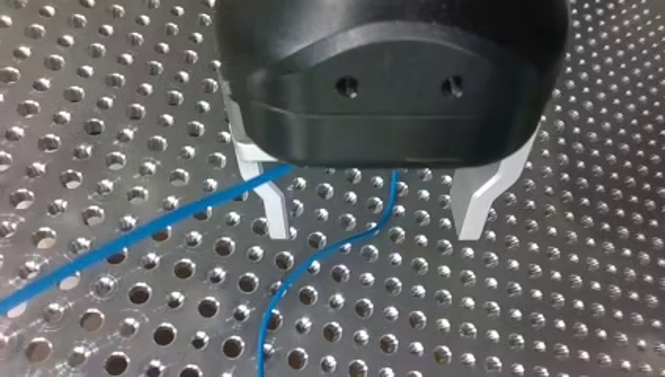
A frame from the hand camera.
Q1. Tell me the distance between the camera and point column 314, row 336. A rough figure will do.
A1. Estimated at 22 cm.

Q2. Please tell me the depth of point column 510, row 343 as seen from the camera. A rough figure will do.
A2. Maybe 25 cm.

Q3. Camera-wise, point column 465, row 316 or point column 93, row 343, which is closer?
A3. Point column 93, row 343 sits closer.

